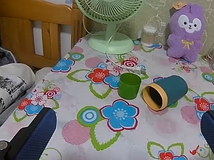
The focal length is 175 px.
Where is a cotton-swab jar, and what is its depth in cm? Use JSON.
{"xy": [148, 36], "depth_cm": 68.4}
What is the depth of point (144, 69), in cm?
54.5
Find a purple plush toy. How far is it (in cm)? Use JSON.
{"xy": [186, 31], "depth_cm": 60.6}
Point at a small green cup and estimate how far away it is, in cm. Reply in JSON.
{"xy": [128, 86], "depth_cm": 39.3}
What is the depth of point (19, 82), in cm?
54.5
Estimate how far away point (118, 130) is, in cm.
32.9
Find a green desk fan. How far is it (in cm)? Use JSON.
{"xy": [110, 1], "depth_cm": 47.4}
